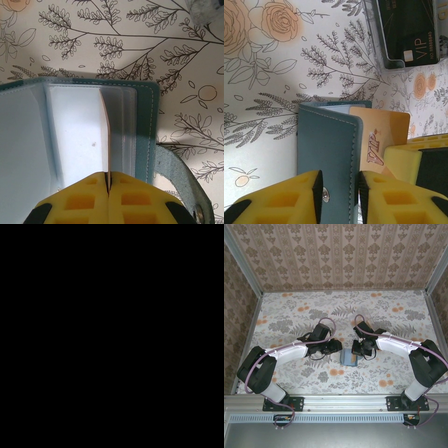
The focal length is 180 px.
How far ahead of your fingertips is the pale-blue inner pockets at column 20, row 140, counting only the way the gripper faces? Tell me briefly. Answer: 3.2 cm more.
Operator question: is the pale-blue inner pockets at column 20, row 140 to the gripper's left in this view? (Y/N) Answer: Y.
In gripper-forward terms, how far away is the tan-yellow credit card at column 106, row 135 from the tips? Tell me briefly. Answer: 3.5 cm more.
If the end effector should aim straight at the tan-yellow credit card at column 106, row 135, what in-plane move is needed? Tell me briefly. Answer: Shift 0.0 cm to the left and 0.5 cm up.
